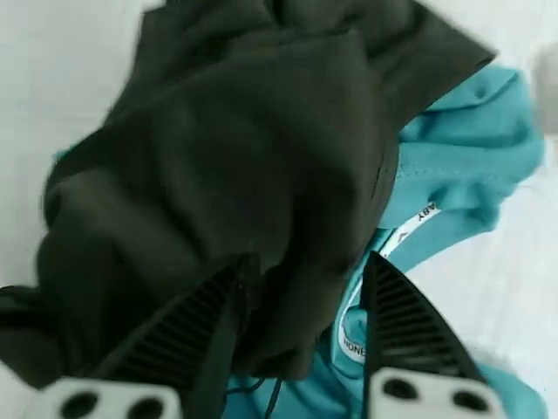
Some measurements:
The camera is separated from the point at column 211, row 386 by 9.2 centimetres.
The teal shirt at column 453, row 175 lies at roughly 14.0 centimetres from the camera.
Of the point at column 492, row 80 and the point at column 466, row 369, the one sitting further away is the point at column 492, row 80.
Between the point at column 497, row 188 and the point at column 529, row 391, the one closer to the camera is the point at column 497, row 188.
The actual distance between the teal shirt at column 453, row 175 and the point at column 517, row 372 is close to 10.4 centimetres.
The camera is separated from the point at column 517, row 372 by 17.8 centimetres.
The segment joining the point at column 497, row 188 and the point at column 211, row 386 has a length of 11.6 centimetres.
